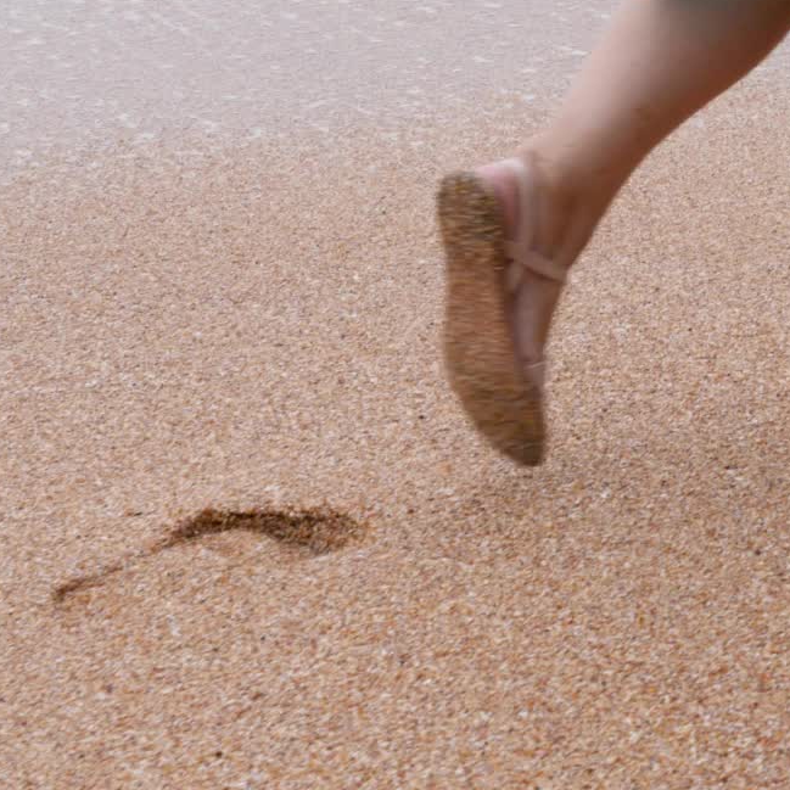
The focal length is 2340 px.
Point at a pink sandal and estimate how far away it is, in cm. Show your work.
Location: (491, 311)
Edges: (475, 173), (509, 457)
Span in pixels = √((509 - 475)² + (457 - 173)²) = 286 px
True span ≈ 23.5 cm
Depth = focal length × true span / span in pixels = 2340 × 23.5 / 286 = 192.3 cm
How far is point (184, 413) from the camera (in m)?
2.21
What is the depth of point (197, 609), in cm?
190.1
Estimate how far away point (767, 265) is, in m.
2.56
